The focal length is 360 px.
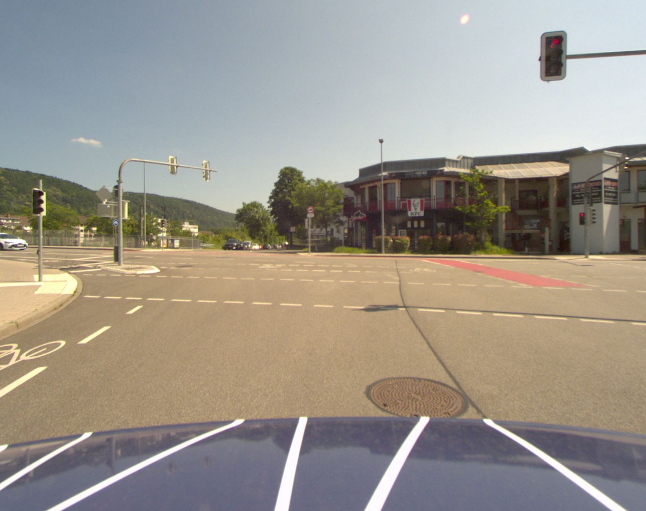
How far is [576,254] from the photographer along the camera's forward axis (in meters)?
28.6

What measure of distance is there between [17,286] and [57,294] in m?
2.71

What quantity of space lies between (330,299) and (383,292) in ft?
5.90

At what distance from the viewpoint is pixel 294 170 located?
170ft

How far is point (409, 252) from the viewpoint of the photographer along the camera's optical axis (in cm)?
2955

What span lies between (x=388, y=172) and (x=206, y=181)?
722 inches

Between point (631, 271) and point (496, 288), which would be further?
point (631, 271)

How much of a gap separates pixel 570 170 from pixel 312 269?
25134 mm

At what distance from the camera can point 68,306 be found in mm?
8557

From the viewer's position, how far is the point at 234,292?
10.1 meters

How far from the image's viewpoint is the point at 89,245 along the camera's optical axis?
37904 millimetres

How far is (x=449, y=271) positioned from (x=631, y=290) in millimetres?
5885

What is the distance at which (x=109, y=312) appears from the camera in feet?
25.6

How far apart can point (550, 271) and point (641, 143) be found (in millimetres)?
24502

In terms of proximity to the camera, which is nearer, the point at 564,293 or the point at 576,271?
the point at 564,293

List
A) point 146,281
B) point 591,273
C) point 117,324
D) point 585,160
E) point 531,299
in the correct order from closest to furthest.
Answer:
point 117,324 < point 531,299 < point 146,281 < point 591,273 < point 585,160

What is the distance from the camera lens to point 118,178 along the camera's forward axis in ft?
53.0

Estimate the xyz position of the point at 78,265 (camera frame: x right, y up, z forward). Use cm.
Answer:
(-1313, -52, 1855)

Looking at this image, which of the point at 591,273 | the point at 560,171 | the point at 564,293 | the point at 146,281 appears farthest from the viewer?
the point at 560,171

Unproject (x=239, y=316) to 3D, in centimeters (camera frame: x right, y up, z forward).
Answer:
(-172, -122, 730)

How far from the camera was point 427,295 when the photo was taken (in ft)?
31.3

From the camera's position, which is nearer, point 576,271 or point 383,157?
point 576,271

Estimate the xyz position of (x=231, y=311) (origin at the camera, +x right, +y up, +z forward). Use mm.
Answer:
(-2029, -1205, 7807)
